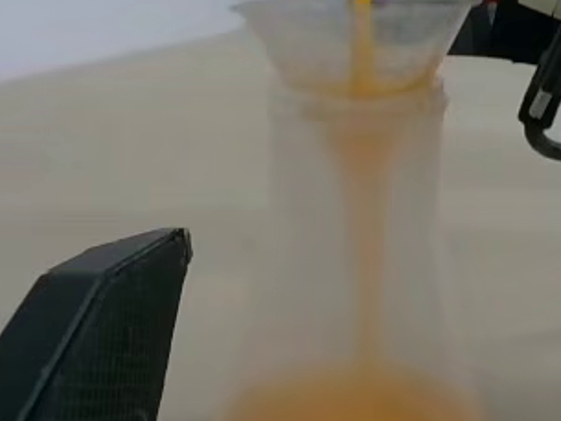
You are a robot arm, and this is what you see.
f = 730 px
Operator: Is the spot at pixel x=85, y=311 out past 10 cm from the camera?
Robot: Nope
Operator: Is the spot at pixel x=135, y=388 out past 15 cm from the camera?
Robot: Nope
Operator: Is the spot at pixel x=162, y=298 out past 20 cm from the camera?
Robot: Nope
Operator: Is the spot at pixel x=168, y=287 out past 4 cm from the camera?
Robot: Yep
